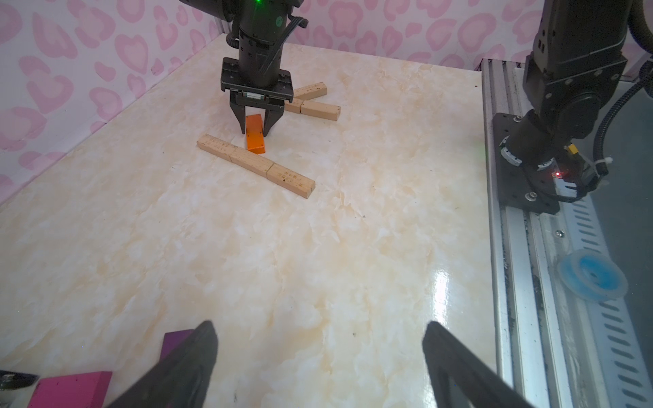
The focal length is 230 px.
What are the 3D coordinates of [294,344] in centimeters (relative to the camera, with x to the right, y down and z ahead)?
(-2.7, 14.3, 24.5)

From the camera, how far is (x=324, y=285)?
27.7 cm

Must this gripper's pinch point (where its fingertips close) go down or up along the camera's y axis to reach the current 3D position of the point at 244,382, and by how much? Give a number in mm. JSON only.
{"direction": "down", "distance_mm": 118}

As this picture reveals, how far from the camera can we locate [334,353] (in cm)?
24.0

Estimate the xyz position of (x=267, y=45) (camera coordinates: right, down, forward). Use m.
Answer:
(-0.065, -0.185, 0.288)

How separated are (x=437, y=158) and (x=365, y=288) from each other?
0.799ft

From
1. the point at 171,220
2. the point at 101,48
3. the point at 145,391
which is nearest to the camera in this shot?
the point at 145,391

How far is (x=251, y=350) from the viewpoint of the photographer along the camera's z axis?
0.243 meters

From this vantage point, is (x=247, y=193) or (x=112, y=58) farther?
(x=112, y=58)

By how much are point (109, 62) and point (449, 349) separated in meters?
0.698

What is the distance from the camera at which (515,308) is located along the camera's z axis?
25.7 cm

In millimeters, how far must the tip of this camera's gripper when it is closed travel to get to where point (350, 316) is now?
181

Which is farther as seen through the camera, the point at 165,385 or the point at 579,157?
the point at 579,157

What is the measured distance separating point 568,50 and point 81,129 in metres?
0.771

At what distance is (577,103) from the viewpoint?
261 millimetres

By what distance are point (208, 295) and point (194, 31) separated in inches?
26.85

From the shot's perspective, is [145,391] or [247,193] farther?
[247,193]

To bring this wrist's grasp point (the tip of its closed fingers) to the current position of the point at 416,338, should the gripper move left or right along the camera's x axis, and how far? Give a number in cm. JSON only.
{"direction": "right", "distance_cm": 10.4}

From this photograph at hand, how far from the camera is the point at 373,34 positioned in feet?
1.980

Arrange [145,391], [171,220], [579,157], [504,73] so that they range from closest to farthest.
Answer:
[145,391] → [171,220] → [579,157] → [504,73]

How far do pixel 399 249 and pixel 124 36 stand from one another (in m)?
0.673

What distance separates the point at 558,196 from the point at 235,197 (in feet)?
1.507

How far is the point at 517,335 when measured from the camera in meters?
0.244

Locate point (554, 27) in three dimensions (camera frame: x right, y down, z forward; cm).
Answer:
(24.3, -16.9, 23.5)

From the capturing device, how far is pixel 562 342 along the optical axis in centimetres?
23.8

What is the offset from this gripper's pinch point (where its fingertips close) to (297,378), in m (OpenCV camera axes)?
(-0.022, 0.115, 0.134)

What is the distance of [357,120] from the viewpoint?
442mm
